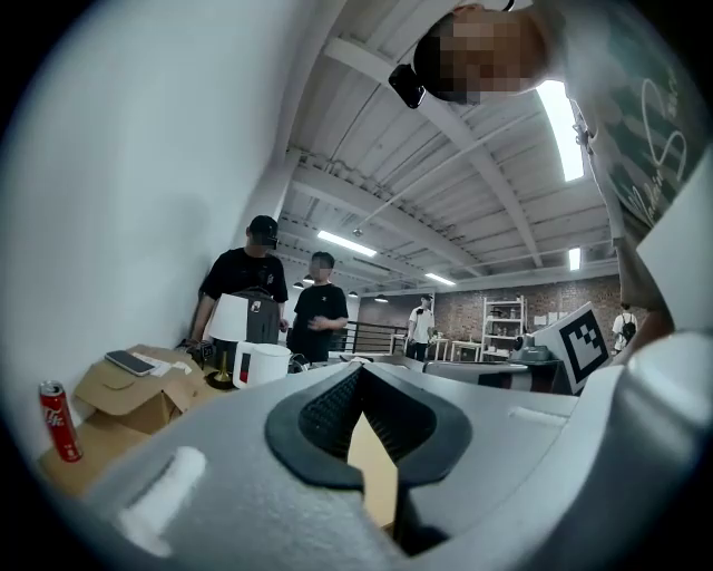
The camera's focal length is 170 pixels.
What's the as-the-crow-flies distance from pixel [406, 311] to pixel [396, 196]? Give it in meters.
Roughly 3.79 m.

What's the camera's distance to pixel [476, 328]? Give it in meters.
I'd say 4.00 m.

what's the real distance pixel [368, 252] to pixel [476, 328]
Give it in meters.
Estimated: 3.69 m.

